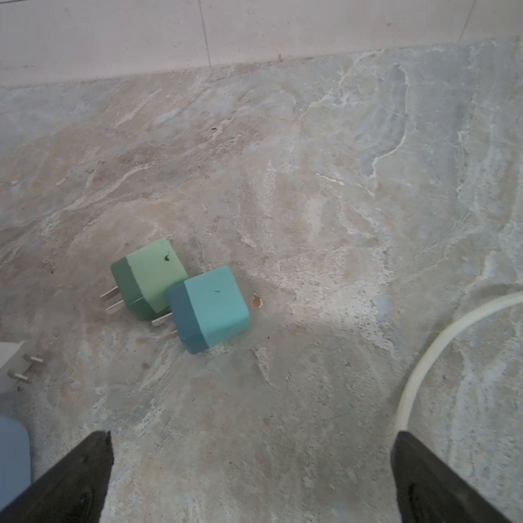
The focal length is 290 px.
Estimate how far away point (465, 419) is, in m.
0.17
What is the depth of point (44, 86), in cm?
39.0
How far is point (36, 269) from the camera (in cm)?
25.0
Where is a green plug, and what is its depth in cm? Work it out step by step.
Position in the image: (151, 276)
Edge pixels: (127, 255), (159, 315)
Span in pixels = sqrt((159 - 127)**2 + (315 - 255)**2) = 68 px
Real span ~ 4.6 cm
Depth = focal length * real span / span in pixels = 290 * 4.6 / 68 = 19.6 cm
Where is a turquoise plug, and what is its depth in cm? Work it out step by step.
Position in the image: (212, 308)
Edge pixels: (175, 323), (242, 295)
Span in pixels = sqrt((242 - 175)**2 + (323 - 295)**2) = 73 px
Real span ~ 4.5 cm
Depth = focal length * real span / span in pixels = 290 * 4.5 / 73 = 17.9 cm
